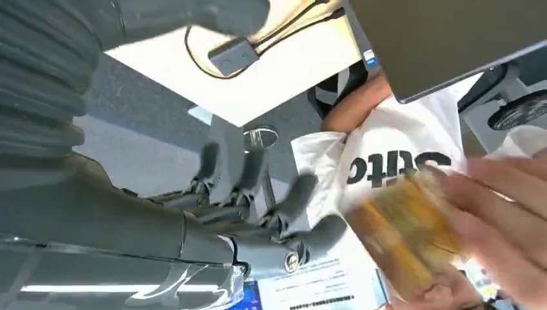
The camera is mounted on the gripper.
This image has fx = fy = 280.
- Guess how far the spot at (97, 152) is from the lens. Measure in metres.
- ~1.675 m
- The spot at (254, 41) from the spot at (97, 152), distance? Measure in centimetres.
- ~161.6 cm
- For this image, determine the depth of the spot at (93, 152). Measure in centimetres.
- ~166.6 cm
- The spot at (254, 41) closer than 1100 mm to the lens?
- Yes
